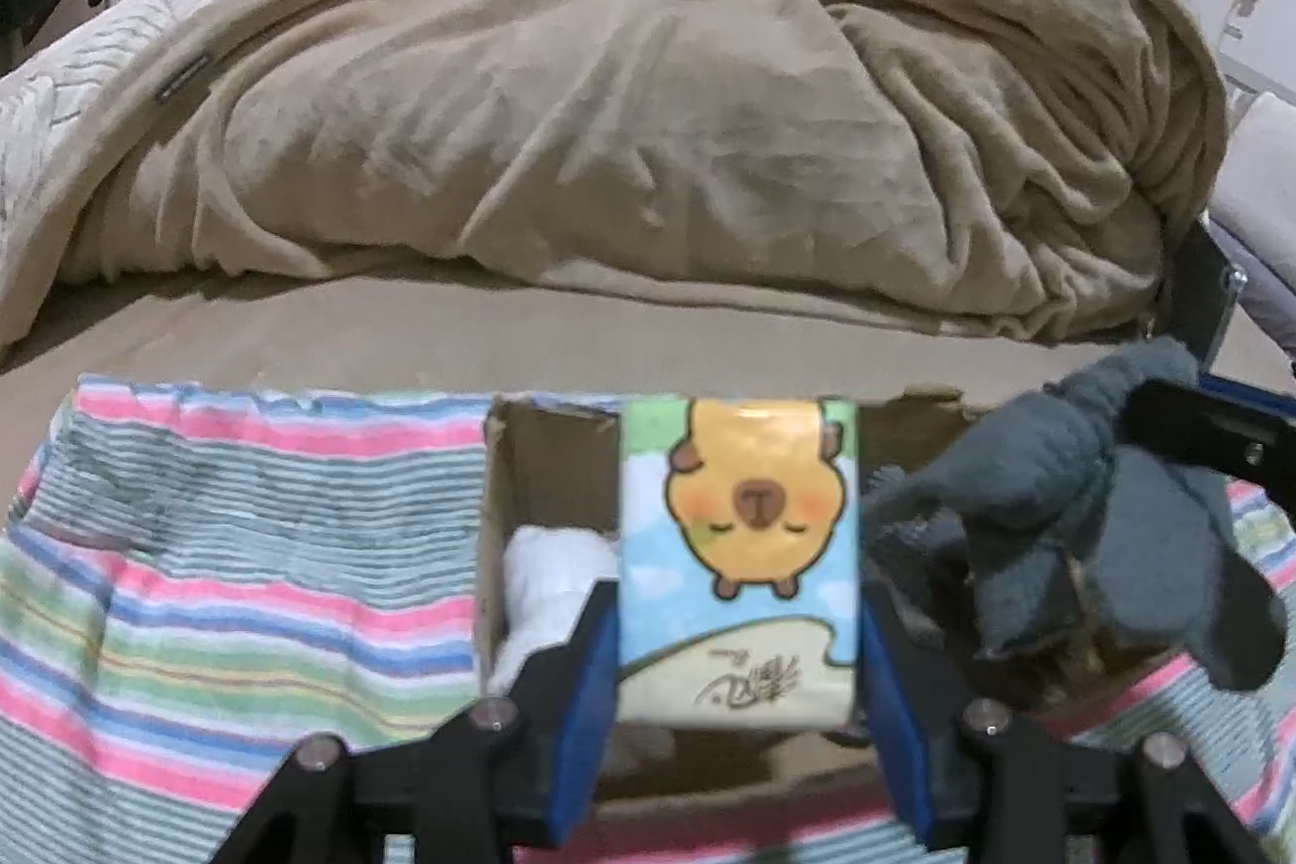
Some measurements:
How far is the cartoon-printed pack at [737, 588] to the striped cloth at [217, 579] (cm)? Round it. 23 centimeters.
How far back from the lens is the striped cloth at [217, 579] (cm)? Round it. 18 centimeters.
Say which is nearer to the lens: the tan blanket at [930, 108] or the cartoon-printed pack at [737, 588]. The cartoon-printed pack.
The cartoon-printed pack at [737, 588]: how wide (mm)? 43 millimeters.
